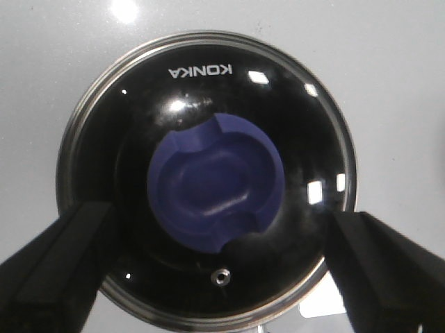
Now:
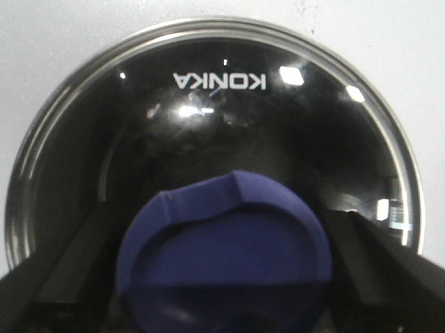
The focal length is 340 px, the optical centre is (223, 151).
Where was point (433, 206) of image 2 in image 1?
[383, 170]
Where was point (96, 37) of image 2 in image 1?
[103, 64]
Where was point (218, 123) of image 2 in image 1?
[204, 109]
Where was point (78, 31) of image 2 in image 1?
[89, 61]
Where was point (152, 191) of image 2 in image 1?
hidden
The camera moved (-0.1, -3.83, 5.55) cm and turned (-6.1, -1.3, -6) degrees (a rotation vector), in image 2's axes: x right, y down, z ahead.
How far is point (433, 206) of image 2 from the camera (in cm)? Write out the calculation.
Match in image 1: (383, 170)
Lens distortion: small
Without the rotation = (383, 170) rotated by (6.1, 1.3, 6) degrees = (391, 151)
Shift in y = 151 - 206 = -55 px
Pixels from centre = 151 - 151 = 0 px
Depth = (focal length * move down - pixels from centre * move ahead) / shift = (340 * (-3.83) - 0 * 5.55) / (-55) = (-1302.2 - 0) / (-55) = -1302.2 / (-55) = 23.7 cm
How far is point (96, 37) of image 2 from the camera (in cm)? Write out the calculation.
Match in image 1: (103, 64)
Lens distortion: small
Without the rotation = (103, 64) rotated by (6.1, 1.3, 6) degrees = (119, 13)
Shift in y = 13 - 37 = -24 px
Pixels from centre = 13 - 151 = -138 px
Depth = (focal length * move down - pixels from centre * move ahead) / shift = (340 * (-3.83) - (-138) * 5.55) / (-24) = (-1302.2 - (-765.9)) / (-24) = -536.3 / (-24) = 22.3 cm
